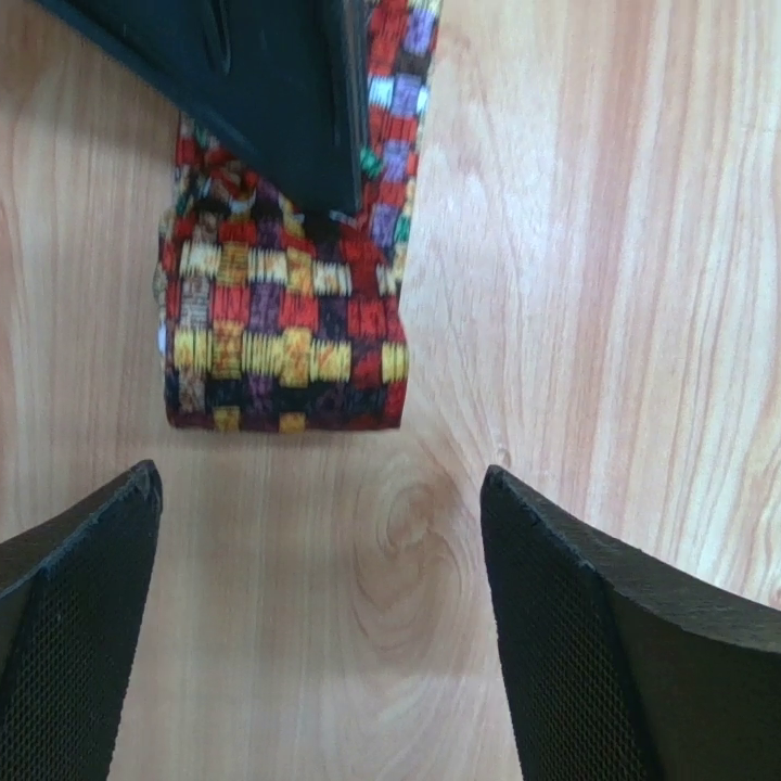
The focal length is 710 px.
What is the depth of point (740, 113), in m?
0.164
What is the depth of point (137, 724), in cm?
16.3
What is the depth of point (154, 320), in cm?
15.9
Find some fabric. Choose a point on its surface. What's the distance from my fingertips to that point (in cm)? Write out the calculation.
Where the fingertips would meet: pixel (319, 487), depth ≈ 14.9 cm
Fabric: pixel (277, 278), depth ≈ 13.6 cm
Forward = object depth - fingertip depth = 13.6 - 14.9 = -1.3 cm
Right of the fingertips ≈ -0.8 cm
Down from the fingertips ≈ -4.2 cm
Straight-line distance = √(forward² + right² + down²) = √((-1.3)² + (-0.8)² + (-4.2)²) = 4.5 cm
